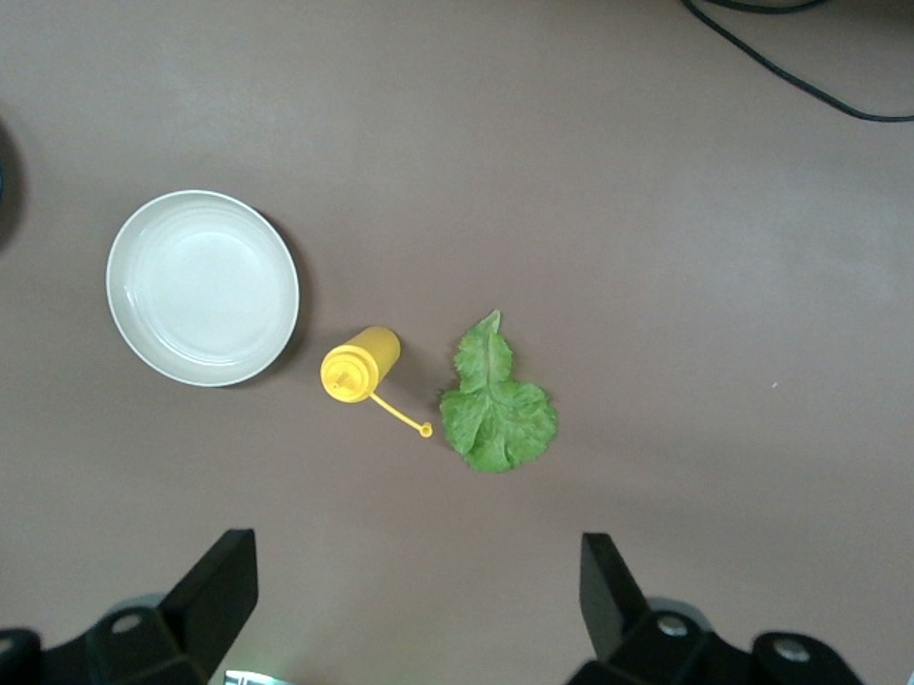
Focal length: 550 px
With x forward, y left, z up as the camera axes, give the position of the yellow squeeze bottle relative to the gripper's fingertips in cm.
[27.0, 7.3, 4.2]

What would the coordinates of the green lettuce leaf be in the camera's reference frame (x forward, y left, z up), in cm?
[57.9, -4.2, -7.9]

